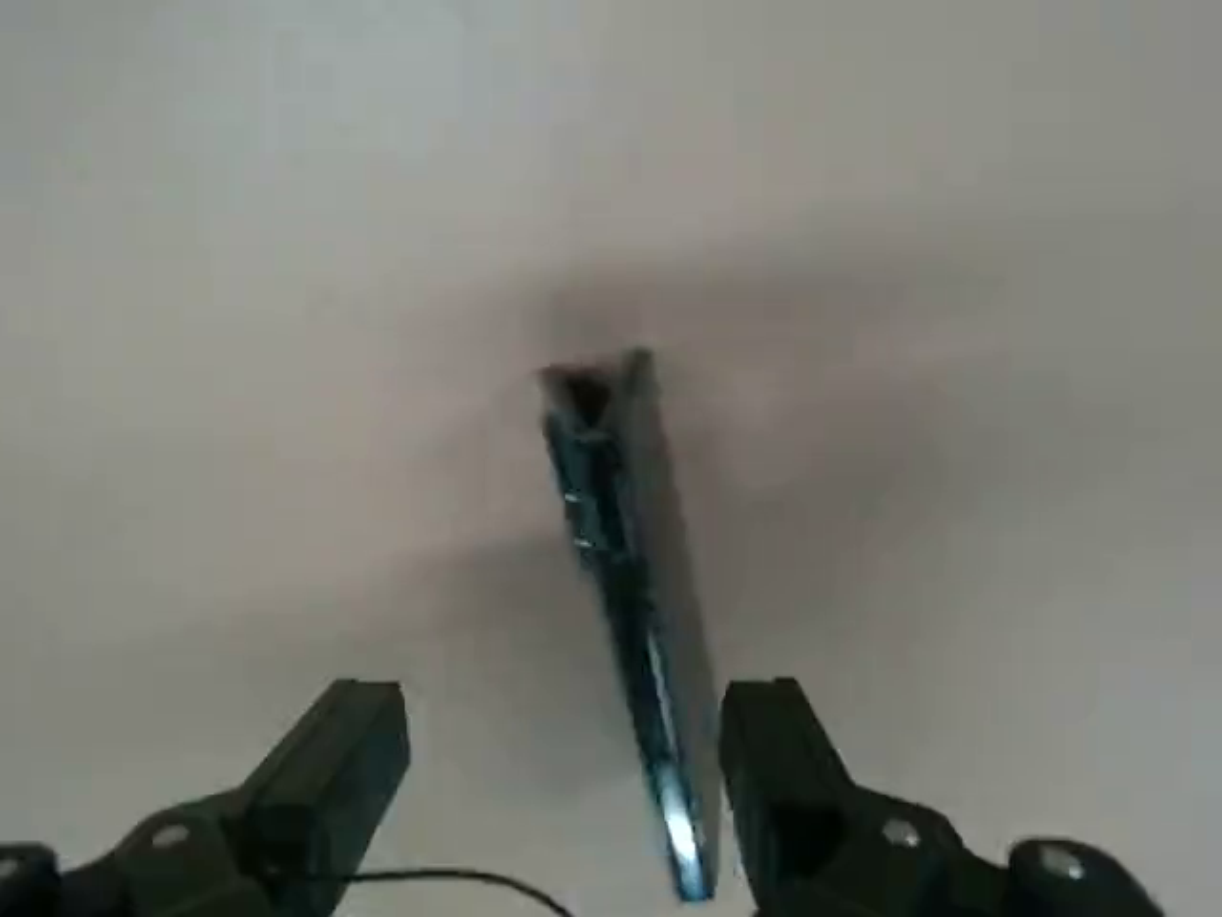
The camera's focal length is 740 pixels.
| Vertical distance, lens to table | 228 mm |
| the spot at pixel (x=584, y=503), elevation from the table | 64 mm |
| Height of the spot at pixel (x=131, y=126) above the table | 0 mm |
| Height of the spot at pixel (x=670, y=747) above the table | 68 mm |
